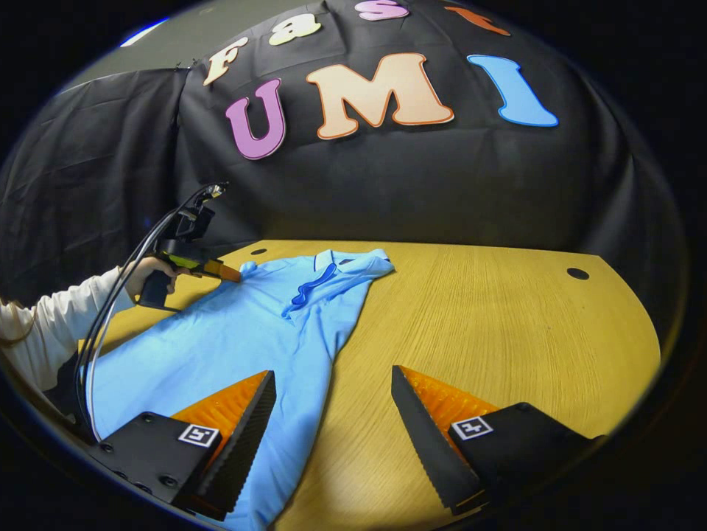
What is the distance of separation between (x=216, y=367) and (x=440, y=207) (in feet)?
1.894

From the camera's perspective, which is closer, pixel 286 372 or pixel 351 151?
pixel 286 372

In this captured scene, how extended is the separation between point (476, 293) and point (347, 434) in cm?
29.2

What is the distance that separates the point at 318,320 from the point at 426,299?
162 mm

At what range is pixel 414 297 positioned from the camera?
1.144 ft

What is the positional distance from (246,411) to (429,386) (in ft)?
0.316

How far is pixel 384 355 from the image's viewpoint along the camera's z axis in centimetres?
23.9

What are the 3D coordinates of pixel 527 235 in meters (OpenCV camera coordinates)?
(0.439, -0.087, 0.465)

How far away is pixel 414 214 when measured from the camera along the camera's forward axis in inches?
22.63

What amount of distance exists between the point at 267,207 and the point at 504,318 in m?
0.759

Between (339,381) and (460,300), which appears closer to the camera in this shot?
(339,381)

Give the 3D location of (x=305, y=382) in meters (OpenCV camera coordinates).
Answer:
(-0.043, 0.126, 0.195)

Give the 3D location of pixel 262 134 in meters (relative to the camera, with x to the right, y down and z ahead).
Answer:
(-0.280, -0.482, 0.604)

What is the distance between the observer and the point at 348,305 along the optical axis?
33.0 cm

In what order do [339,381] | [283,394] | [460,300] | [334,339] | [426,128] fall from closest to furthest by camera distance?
[283,394]
[339,381]
[334,339]
[460,300]
[426,128]

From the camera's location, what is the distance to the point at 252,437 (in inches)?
2.83

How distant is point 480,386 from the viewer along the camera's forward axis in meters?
0.172

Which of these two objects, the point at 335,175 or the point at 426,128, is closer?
the point at 426,128

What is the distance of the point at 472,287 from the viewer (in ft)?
1.160

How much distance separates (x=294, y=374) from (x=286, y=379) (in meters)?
0.010

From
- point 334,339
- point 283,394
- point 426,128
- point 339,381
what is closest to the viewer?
point 283,394

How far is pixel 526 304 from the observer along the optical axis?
27.8 cm

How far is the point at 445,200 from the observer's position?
0.524 metres
